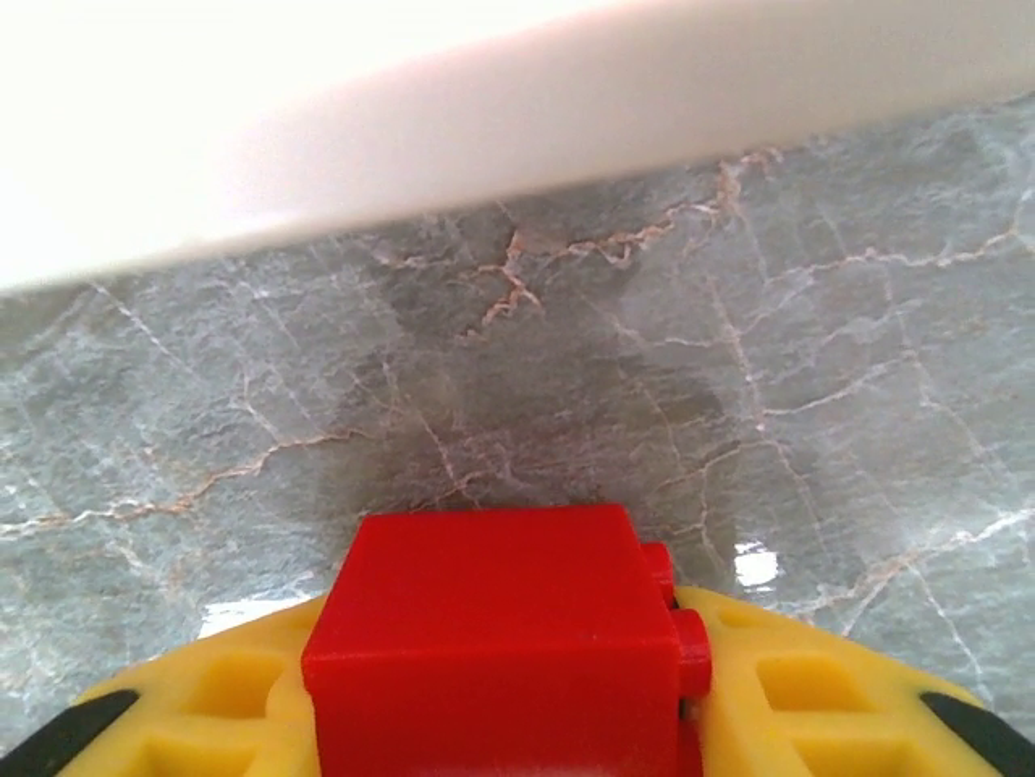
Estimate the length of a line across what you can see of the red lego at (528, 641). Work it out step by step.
Physical size ~ 4.3 cm
Edge pixels: (309, 641), (705, 641)
Apparent size = 705 - 309 = 396 px
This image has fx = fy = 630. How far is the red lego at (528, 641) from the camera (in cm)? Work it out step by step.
Distance = focal length * physical size / apparent size = 630 * 4.3 / 396 = 6.8 cm
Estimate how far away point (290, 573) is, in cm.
10.0
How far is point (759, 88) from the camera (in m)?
0.08
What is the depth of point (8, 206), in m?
0.09
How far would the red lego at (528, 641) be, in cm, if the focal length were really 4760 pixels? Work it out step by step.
Distance = focal length * physical size / apparent size = 4760 * 4.3 / 396 = 51.7 cm
